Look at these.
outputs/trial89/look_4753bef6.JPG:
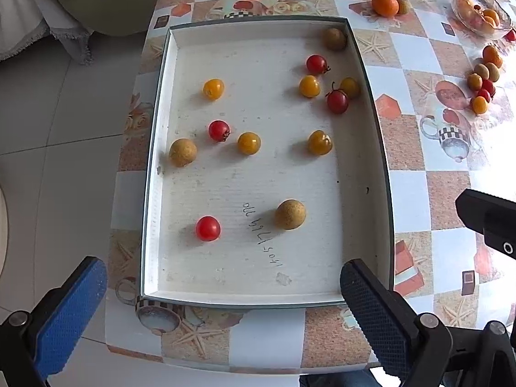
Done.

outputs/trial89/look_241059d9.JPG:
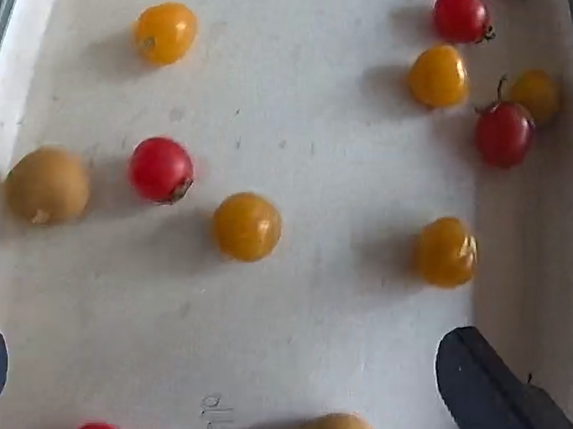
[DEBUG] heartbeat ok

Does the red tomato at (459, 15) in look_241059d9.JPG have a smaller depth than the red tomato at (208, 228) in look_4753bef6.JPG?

Yes

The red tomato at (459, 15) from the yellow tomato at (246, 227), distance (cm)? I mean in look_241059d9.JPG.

11.4 centimetres

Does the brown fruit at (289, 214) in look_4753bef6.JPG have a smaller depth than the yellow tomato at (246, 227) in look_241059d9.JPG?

No

